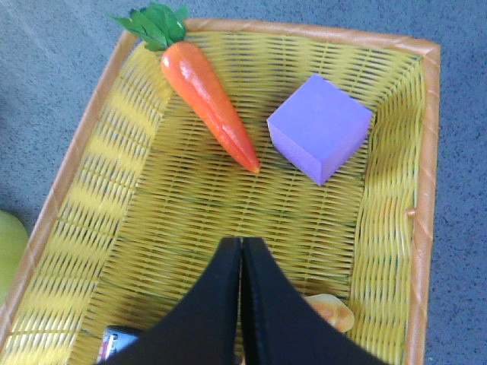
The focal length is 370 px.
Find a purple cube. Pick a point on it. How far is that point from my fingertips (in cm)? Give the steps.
Where the fingertips would meet: pixel (250, 276), depth ≈ 11.7 cm
Purple cube: pixel (318, 127), depth ≈ 30.0 cm
Ahead = object depth - fingertip depth = 30.0 - 11.7 = 18.3 cm
Right of the fingertips ≈ 5.9 cm
Down from the fingertips ≈ -6.9 cm
Total distance = √(ahead² + right² + down²) = √(18.3² + 5.9² + (-6.9)²) = 20.4 cm
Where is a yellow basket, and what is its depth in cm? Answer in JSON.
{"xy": [148, 193], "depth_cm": 36.8}
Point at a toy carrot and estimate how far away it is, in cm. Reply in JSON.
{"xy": [186, 68], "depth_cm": 33.7}
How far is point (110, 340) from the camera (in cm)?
28.1
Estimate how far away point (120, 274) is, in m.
0.341
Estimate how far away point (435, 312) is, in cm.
30.7
